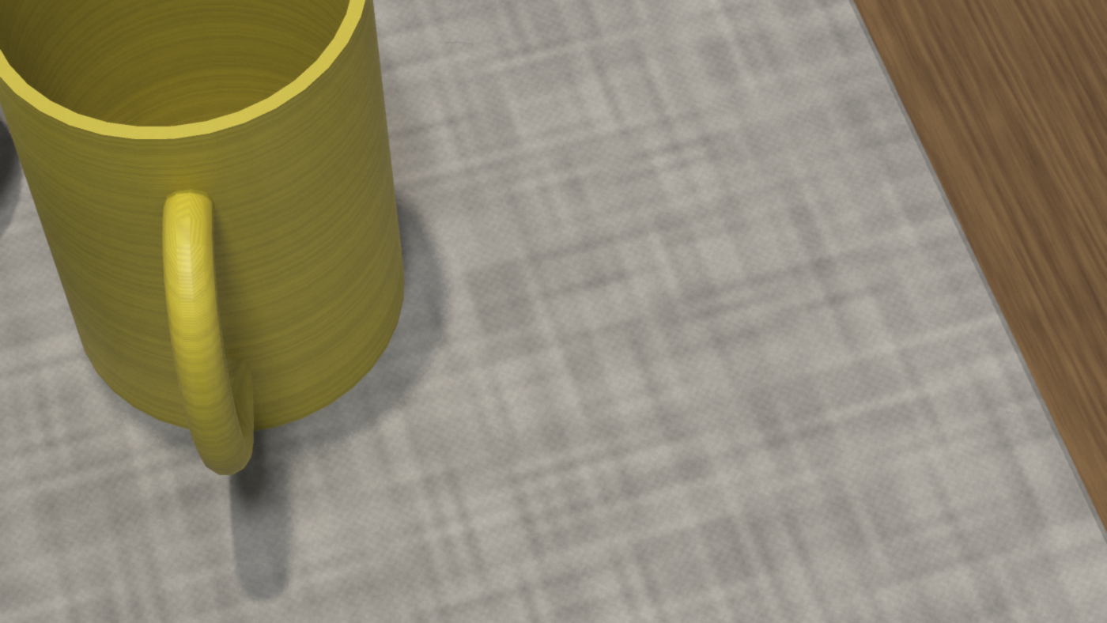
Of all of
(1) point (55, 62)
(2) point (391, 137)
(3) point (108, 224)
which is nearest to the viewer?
(3) point (108, 224)

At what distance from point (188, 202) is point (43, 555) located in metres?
0.112

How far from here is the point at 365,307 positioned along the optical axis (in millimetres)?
536

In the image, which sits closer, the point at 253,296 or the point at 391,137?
the point at 253,296

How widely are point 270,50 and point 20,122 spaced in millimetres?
91

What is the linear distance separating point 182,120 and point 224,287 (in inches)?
3.33

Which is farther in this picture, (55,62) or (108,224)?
(55,62)

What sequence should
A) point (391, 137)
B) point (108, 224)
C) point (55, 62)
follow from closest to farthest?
point (108, 224), point (55, 62), point (391, 137)

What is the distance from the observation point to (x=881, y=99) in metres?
0.598

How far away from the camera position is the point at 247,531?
53.5cm

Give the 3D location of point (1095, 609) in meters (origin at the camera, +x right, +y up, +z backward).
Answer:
(0.120, -0.066, -0.523)

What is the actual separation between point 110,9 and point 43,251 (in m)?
0.077

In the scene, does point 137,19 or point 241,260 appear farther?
point 137,19

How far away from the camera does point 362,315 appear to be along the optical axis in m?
0.536

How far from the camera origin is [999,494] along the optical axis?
0.538 metres

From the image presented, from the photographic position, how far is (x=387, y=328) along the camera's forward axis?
0.555 m

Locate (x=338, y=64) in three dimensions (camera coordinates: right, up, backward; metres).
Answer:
(-0.042, 0.048, -0.464)

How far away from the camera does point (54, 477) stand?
1.781 ft

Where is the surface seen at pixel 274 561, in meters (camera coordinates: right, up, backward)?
(-0.062, -0.056, -0.531)

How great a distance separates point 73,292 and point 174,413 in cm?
3.9

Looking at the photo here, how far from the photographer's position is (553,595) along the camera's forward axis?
0.526 metres

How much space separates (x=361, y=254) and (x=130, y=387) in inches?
2.62

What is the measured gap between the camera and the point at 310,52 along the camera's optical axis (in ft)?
1.774
